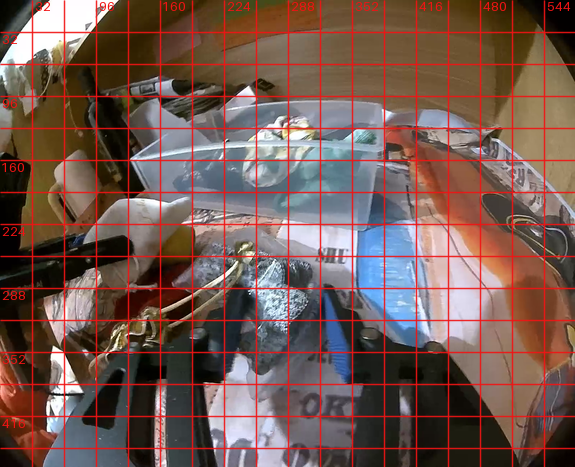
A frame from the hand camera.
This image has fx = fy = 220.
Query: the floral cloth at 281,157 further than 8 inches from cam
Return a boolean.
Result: False
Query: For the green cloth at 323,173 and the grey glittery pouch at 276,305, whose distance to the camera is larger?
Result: The green cloth.
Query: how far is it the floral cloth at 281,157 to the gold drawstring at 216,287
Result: 3.8 inches.
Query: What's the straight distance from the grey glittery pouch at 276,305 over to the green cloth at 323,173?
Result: 3.7 inches.
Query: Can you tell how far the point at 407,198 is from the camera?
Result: 7.5 inches.
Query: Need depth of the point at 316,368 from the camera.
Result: 3.9 inches.
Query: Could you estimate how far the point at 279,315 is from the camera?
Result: 3.8 inches.
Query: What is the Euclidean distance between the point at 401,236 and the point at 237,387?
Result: 6.1 inches.
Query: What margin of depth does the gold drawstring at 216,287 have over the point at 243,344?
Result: 1.0 inches.
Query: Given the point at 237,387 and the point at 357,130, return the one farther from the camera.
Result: The point at 357,130.
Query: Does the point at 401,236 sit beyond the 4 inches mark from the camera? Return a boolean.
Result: True
